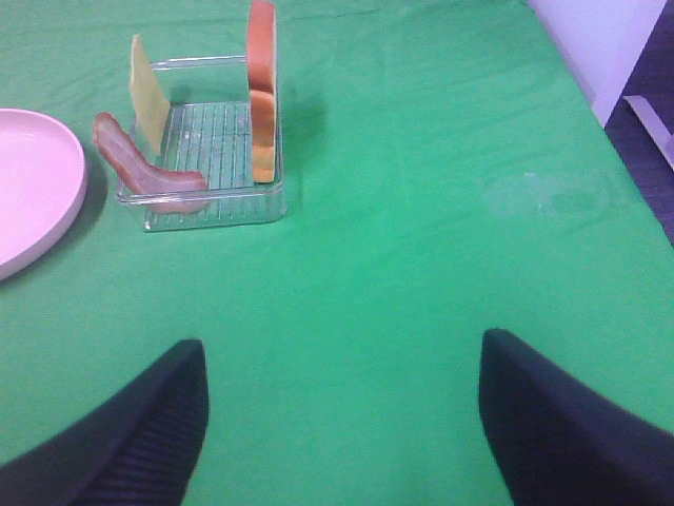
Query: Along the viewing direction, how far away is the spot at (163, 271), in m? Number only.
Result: 0.429
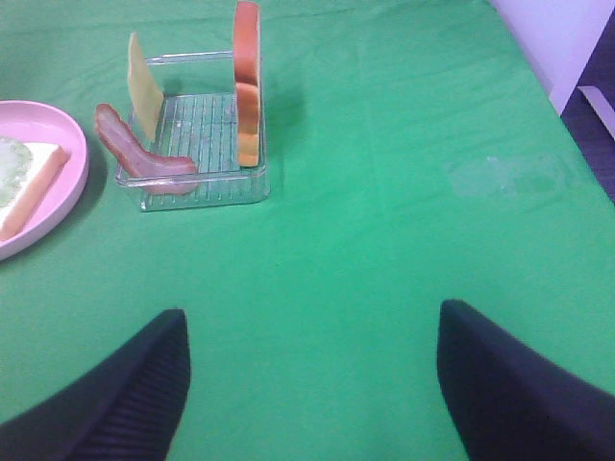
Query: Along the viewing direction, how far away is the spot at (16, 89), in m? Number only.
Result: 0.581
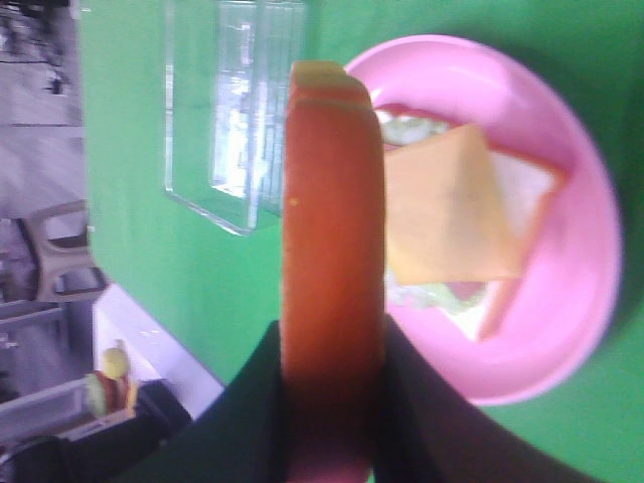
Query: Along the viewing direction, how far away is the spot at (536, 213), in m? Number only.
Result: 0.255
